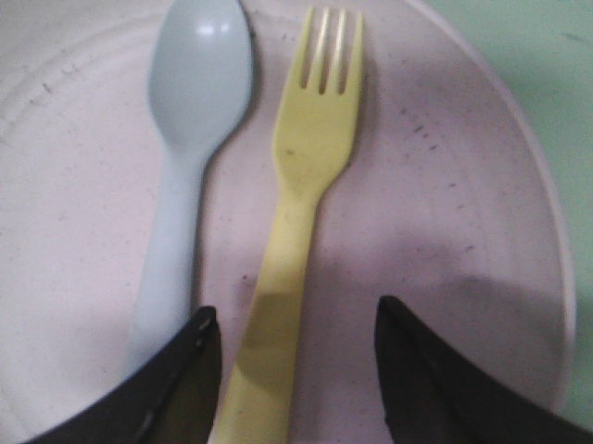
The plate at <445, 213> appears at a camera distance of 5.8 inches.
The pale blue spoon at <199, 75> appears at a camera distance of 5.8 inches.
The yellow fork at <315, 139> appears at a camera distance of 5.5 inches.
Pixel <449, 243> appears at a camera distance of 5.8 inches.
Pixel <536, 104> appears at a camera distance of 5.9 inches.
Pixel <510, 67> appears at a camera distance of 6.0 inches.
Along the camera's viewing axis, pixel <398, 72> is 5.9 inches out.
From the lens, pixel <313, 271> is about 5.7 inches away.
